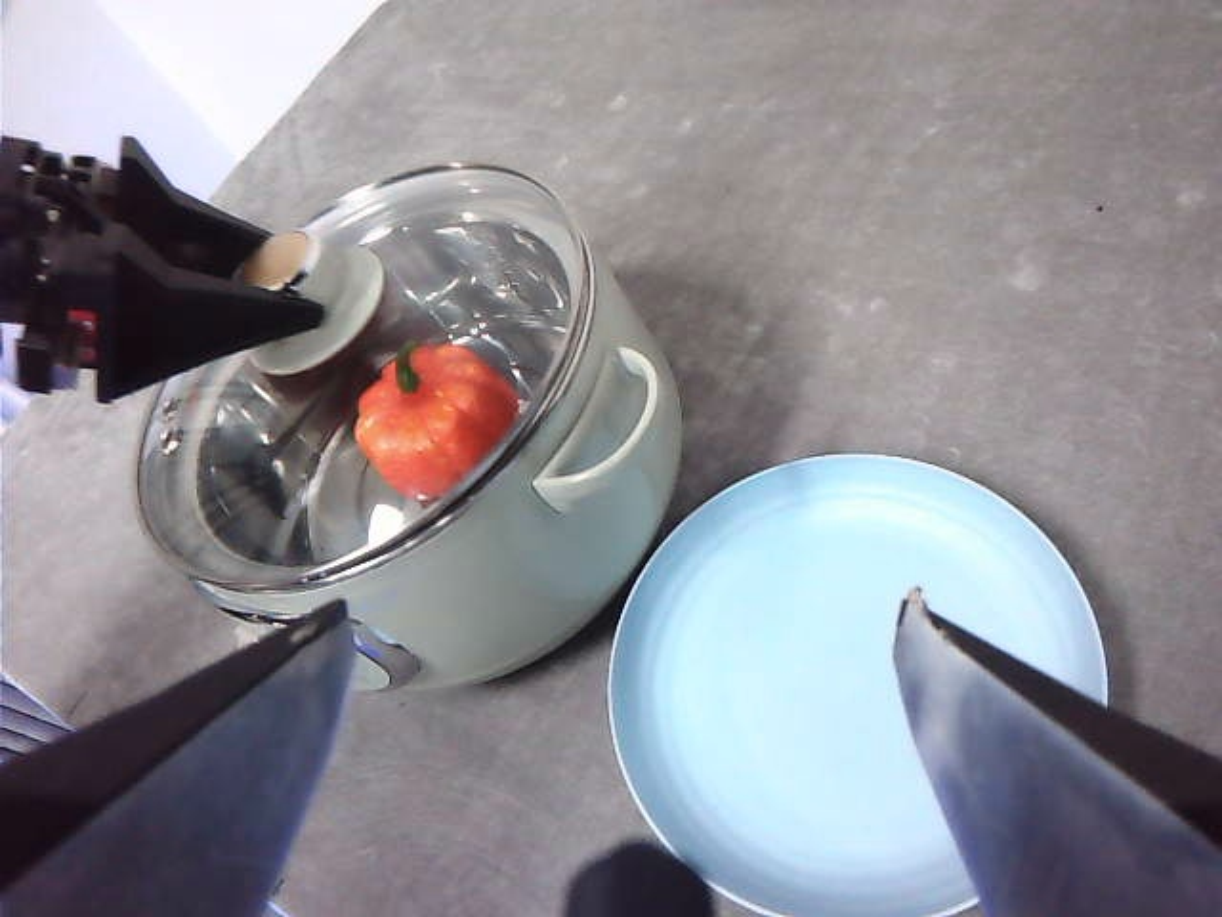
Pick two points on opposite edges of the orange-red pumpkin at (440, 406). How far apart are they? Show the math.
Actual span ≈ 7.4 cm
Opposite edges: (377, 470), (485, 362)
Apparent span = sqrt((485 - 377)^2 + (470 - 362)^2) = 153 px
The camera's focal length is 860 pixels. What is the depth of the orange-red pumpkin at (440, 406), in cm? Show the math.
Distance from the camera = focal length * actual span / apparent span = 860 * 7.4 / 153 = 41.6 cm
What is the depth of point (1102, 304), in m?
0.42
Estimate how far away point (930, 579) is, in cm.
37.6
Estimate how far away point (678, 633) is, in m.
0.41
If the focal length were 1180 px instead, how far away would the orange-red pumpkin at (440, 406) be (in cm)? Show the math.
Distance from the camera = focal length * actual span / apparent span = 1180 * 7.4 / 153 = 57.1 cm
